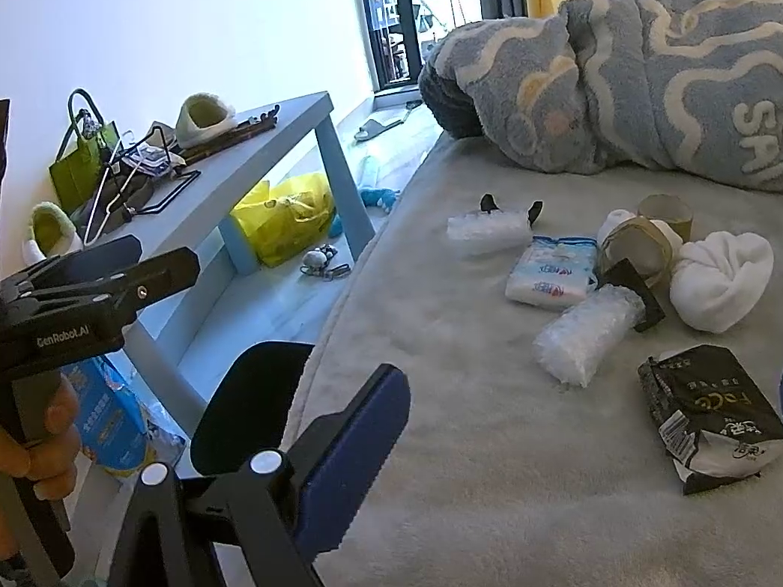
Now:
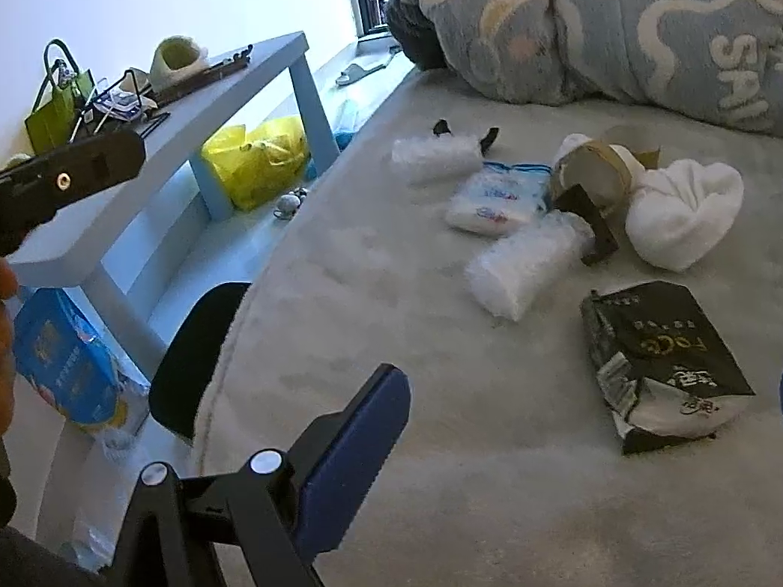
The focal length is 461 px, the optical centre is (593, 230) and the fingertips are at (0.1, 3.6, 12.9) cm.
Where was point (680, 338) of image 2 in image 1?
[728, 394]
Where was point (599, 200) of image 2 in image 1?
[644, 271]
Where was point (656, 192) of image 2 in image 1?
[696, 264]
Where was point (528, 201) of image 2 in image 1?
[581, 275]
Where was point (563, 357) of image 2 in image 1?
[627, 416]
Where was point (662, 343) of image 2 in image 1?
[712, 399]
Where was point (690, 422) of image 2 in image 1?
[740, 465]
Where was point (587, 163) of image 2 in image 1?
[632, 239]
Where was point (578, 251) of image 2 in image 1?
[632, 321]
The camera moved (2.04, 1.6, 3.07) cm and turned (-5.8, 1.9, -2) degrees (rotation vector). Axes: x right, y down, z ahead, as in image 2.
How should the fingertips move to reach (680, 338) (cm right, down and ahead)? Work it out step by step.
Same point in image 1: (728, 394)
Lens distortion: too large to triangulate
Estimated depth ≈ 19.1 cm
Right of the camera ≈ 3.7 cm
Down from the camera ≈ 4.6 cm
From the fingertips = (right, down, depth) − fingertips = (3.7, 4.6, 19.1) − (0.1, 3.6, 12.9) = (3.6, 1.0, 6.2) cm
Would closing now pinch that exact spot? no
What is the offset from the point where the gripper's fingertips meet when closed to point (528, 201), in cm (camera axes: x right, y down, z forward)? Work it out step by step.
Same point in image 1: (581, 275)
Lens distortion: small
With the camera's turn undone = (581, 275) rotated by (5.8, -1.9, 2) degrees = (565, 228)
Disparity in x = 565 − 528 = 37 px
Pixels from centre = 565 − 593 = -28 px
Depth = (focal length × move right − pixels from centre × move ahead) / disparity = (461 × 2.04 − (-28) × 3.07) / 37 = (940.44 − (-85.96)) / 37 = 1026.4 / 37 = 27.7 cm
Right of the camera = (x − centre x) × depth / focal length = (528 − 593) × 27.7 / 461 = -3.9 cm
Down from the camera = (y − centre y) × depth / focal length = (201 − 230) × 27.7 / 461 = -1.7 cm
From the fingertips = (right, down, depth) − fingertips = (-3.9, -1.7, 27.7) − (0.1, 3.6, 12.9) = (-4.0, -5.3, 14.8) cm
Would closing now pinch that exact spot? no
